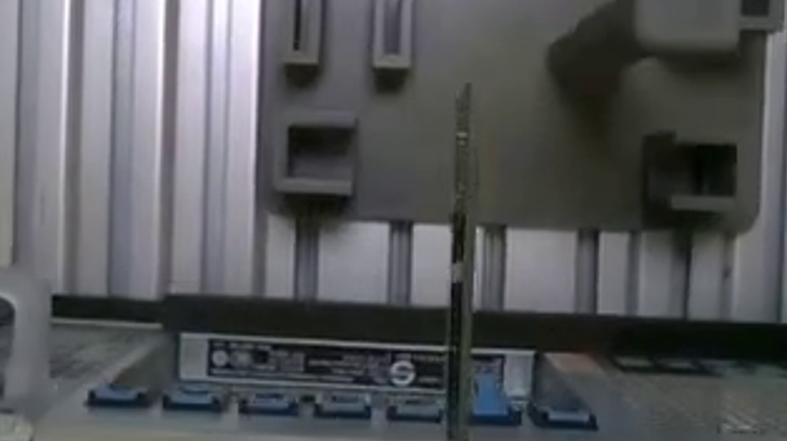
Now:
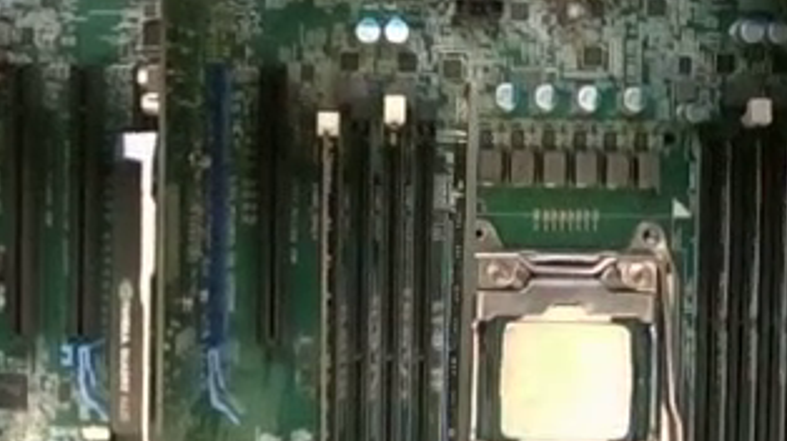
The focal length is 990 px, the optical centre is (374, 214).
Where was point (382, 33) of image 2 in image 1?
out of view
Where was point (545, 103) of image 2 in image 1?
out of view
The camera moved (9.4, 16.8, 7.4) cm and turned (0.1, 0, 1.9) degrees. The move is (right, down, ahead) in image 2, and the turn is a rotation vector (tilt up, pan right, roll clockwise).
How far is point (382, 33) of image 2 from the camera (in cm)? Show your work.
In image 1: out of view, so can't triangulate
Depth ≈ 32.4 cm
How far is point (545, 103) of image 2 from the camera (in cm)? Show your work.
In image 1: out of view, so can't triangulate
Depth ≈ 31.7 cm
